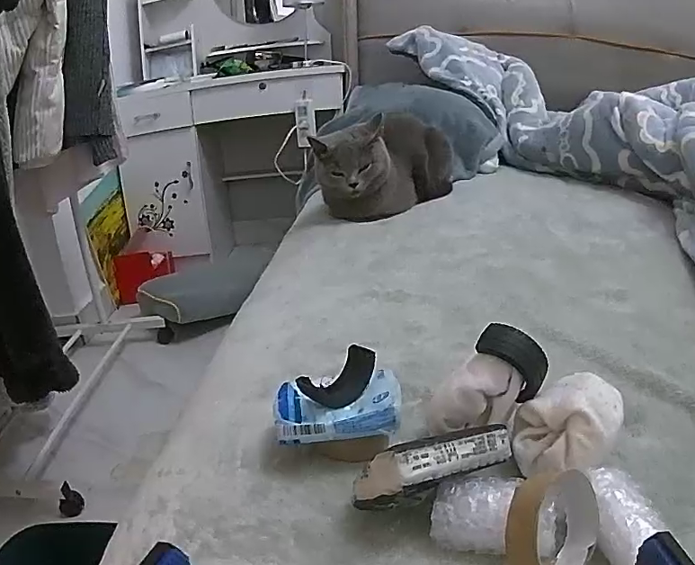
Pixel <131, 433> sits 109.3 cm from the camera.
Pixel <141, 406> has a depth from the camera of 118.7 cm.
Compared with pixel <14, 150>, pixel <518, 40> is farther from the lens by 63.0 cm.
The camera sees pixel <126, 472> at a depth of 97.4 cm.
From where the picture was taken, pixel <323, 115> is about 169.8 cm away.
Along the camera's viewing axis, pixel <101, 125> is 110.8 cm out.
